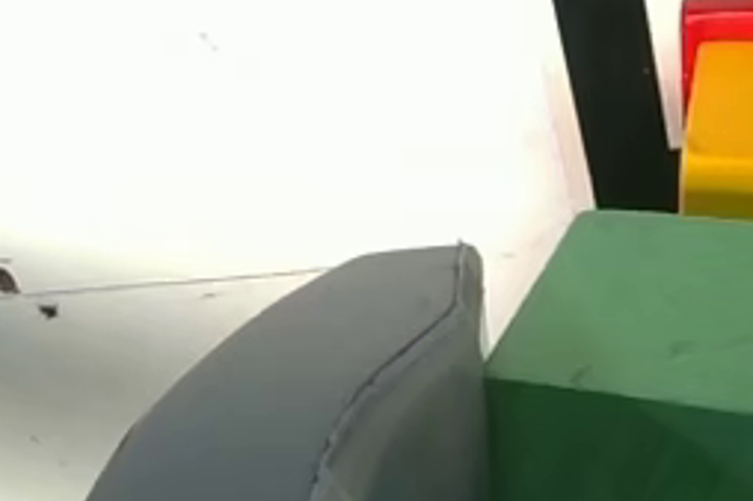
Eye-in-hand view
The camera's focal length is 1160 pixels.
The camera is 22.3 centimetres above the work surface.
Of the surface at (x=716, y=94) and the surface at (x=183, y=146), the surface at (x=716, y=94) is higher.
